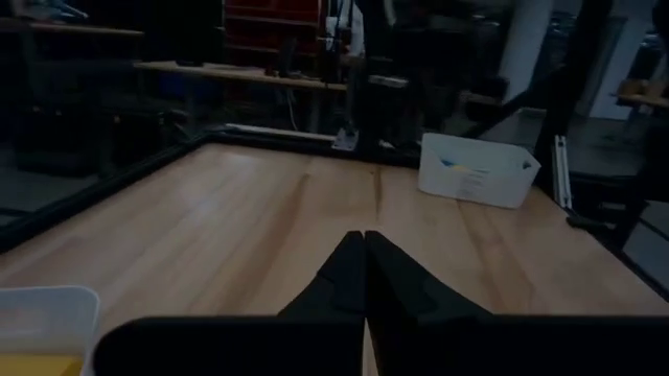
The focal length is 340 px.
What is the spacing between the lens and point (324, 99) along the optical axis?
3129 mm

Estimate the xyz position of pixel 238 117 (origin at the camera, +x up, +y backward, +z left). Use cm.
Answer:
(79.7, -365.2, 105.9)

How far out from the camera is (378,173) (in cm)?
68.0

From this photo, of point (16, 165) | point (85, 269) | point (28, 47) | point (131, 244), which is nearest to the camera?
point (85, 269)

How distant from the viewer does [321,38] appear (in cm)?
324.5

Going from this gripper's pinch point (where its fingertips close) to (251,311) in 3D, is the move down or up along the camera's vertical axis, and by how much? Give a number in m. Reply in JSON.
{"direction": "down", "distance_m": 0.091}

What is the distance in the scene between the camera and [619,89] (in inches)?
178.96

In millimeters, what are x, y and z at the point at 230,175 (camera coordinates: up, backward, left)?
(27, -600, 189)

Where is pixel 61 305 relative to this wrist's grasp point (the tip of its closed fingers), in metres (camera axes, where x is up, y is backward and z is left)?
(-0.051, -0.096, 0.180)

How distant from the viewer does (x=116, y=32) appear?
125.41 inches

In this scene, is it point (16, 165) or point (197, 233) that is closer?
point (197, 233)

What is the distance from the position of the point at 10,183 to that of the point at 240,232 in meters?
2.673

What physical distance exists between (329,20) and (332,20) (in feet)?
0.085

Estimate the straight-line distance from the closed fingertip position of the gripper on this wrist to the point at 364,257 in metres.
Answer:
0.026

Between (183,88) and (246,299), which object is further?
(183,88)

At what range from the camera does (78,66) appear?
301.8 centimetres

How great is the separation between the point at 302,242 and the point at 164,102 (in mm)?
3691

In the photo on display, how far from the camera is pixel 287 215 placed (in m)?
0.483

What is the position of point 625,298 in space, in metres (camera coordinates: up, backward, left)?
(-0.120, -0.376, -0.325)

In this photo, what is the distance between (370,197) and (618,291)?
341mm

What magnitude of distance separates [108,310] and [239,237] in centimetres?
15.7

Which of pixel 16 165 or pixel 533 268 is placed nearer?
pixel 533 268

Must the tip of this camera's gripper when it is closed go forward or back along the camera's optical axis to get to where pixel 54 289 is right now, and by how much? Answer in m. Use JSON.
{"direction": "forward", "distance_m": 0.094}

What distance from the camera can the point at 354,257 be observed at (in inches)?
3.30

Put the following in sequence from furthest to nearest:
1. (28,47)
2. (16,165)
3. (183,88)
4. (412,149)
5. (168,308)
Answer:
(183,88) > (28,47) > (16,165) > (412,149) > (168,308)

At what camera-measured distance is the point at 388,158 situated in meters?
0.737

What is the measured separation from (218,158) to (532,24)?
4973 millimetres
